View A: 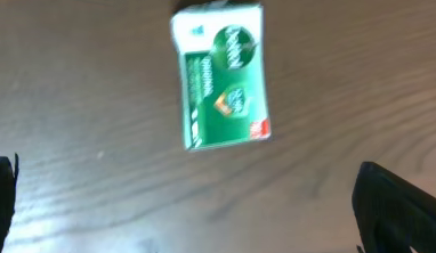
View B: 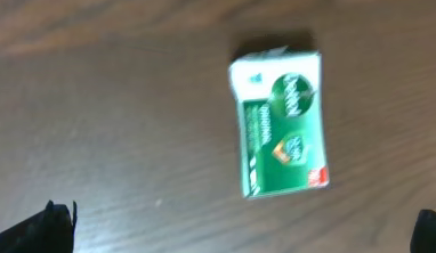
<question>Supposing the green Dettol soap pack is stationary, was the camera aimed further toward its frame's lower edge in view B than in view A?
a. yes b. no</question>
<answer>b. no</answer>
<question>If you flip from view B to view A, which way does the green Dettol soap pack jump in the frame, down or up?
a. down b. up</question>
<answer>b. up</answer>
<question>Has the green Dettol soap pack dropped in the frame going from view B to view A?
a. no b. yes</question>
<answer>a. no</answer>
